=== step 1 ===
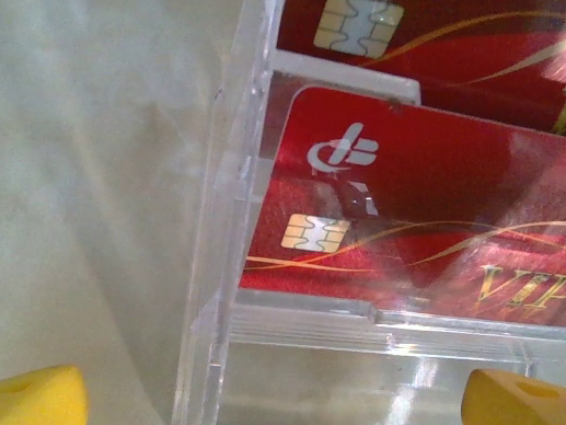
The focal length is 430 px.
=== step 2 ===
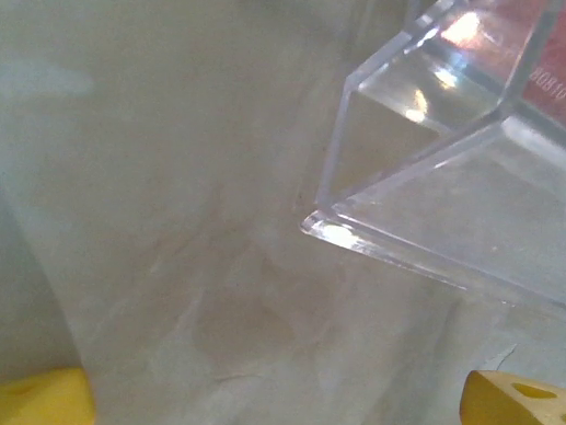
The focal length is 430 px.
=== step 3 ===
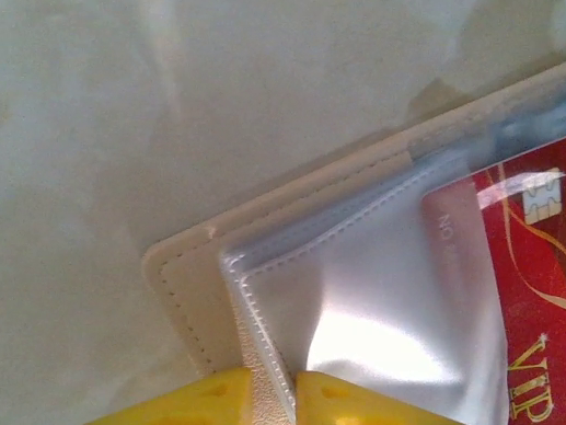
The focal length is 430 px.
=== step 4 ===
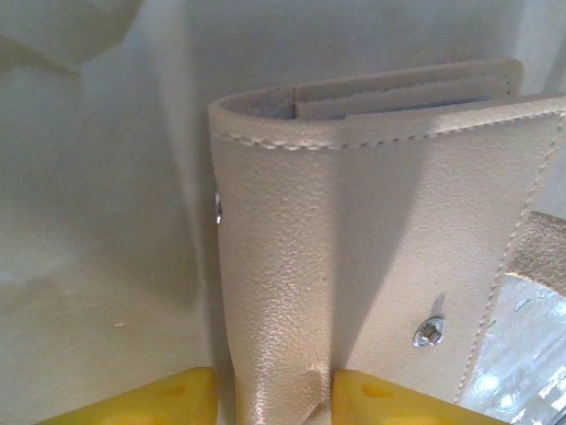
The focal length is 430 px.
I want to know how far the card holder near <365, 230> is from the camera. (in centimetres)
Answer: 7.4 centimetres
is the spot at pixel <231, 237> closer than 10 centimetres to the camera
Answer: Yes
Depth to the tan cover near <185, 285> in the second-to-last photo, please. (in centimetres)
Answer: 8.7 centimetres
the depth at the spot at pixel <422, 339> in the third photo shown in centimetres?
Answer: 9.8 centimetres
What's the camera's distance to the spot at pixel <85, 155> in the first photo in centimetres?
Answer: 10.6 centimetres
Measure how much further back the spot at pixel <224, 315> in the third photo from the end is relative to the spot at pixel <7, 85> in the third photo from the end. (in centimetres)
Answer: 2.3 centimetres
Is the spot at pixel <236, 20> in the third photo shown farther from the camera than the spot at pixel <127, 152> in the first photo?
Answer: No
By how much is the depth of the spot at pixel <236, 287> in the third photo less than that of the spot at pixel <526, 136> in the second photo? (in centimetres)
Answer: 3.1 centimetres
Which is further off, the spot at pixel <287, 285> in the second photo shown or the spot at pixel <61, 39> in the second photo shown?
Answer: The spot at pixel <287, 285> in the second photo shown
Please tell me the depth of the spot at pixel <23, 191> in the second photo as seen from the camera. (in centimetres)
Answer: 8.2 centimetres
